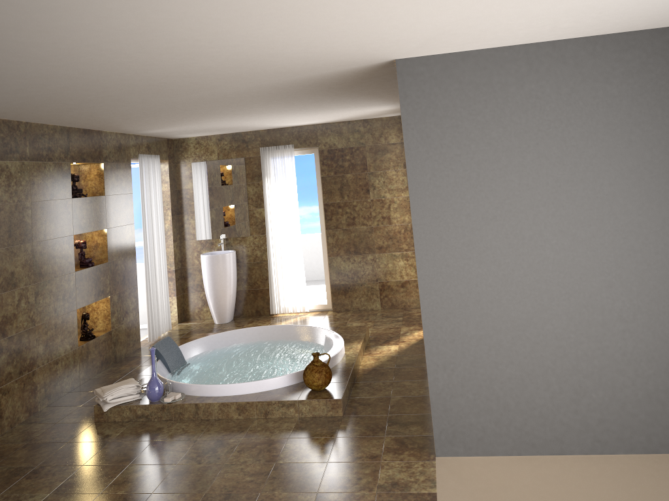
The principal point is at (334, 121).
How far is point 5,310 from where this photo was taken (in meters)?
4.57

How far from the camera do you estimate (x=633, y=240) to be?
3400 mm

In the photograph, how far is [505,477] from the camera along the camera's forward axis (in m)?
3.18

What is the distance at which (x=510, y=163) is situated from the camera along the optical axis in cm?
355

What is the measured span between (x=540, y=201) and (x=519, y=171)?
22 cm

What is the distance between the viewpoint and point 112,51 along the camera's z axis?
2879mm

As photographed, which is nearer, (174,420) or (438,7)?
(438,7)

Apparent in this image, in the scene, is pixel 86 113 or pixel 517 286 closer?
pixel 517 286

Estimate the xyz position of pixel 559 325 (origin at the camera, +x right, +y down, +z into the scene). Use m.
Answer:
(1.36, 1.25, 3.42)

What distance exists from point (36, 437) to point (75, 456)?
0.60 meters

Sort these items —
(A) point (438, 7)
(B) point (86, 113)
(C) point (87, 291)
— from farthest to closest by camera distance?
1. (C) point (87, 291)
2. (B) point (86, 113)
3. (A) point (438, 7)

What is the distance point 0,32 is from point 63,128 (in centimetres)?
343

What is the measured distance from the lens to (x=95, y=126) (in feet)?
19.1

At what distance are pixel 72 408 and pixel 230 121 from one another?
3.11 meters

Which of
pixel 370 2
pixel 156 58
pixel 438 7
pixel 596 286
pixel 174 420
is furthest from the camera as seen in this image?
pixel 174 420

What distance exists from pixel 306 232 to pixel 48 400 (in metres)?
18.1

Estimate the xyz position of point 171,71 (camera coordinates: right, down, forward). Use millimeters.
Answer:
(-1004, -305, 3476)

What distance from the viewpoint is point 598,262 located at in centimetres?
342

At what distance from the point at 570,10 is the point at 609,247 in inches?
59.4

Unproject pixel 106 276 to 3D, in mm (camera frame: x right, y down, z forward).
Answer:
(-2430, 1663, 6008)

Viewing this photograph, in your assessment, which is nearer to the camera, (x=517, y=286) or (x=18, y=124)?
(x=517, y=286)

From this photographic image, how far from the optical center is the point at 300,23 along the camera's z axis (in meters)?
2.67

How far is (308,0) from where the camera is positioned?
7.68 ft
